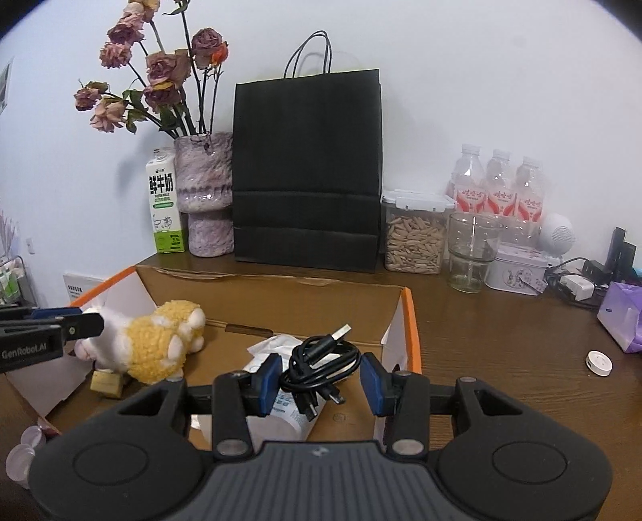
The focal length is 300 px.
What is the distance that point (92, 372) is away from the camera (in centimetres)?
24.1

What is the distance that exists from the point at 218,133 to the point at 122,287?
323 mm

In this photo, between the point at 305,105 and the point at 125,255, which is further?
the point at 125,255

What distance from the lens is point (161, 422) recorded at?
61 millimetres

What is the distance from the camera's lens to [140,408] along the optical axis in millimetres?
70

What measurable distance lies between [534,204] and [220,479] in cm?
58.3

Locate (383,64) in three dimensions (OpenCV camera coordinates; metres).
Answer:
(0.114, -0.416, 0.429)

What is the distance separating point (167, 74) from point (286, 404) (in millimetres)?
489

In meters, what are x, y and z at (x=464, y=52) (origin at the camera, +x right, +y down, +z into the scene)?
(0.265, -0.440, 0.375)

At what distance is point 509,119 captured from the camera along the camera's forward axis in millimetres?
410

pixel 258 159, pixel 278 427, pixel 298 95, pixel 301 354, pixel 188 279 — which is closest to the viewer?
pixel 301 354

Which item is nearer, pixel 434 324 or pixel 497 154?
pixel 434 324

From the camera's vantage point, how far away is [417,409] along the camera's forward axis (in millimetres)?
72

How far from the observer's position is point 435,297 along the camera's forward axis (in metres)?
0.404

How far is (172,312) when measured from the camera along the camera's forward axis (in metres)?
0.261

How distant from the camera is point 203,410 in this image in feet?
0.291

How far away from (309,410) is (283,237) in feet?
1.302

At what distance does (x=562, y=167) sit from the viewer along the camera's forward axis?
41.1cm

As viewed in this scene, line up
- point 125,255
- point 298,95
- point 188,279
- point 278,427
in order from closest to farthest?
point 278,427 → point 188,279 → point 298,95 → point 125,255

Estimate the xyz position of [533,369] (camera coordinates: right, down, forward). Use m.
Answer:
(0.226, 0.086, 0.252)

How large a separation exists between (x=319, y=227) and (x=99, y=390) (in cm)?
38.9

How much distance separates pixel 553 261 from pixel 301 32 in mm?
659

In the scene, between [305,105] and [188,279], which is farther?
[305,105]
